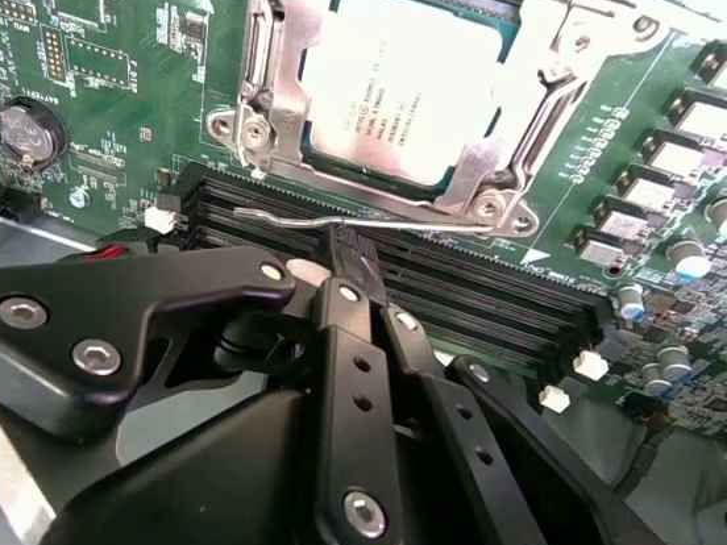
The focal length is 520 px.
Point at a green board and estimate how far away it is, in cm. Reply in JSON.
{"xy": [107, 108], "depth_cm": 16.4}
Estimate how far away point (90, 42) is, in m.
0.151
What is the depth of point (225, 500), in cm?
6.5
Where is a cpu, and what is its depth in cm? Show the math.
Location: (411, 88)
Edge pixels: (311, 61), (491, 115)
Size in the image = √((491 − 311)² + (115 − 61)²) = 188 px
True size ≈ 4.7 cm
Distance = focal length × true size / size in the image = 520 × 4.7 / 188 = 13.0 cm
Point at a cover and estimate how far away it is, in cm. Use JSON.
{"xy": [278, 69], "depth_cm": 13.4}
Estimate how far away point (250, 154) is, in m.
0.159
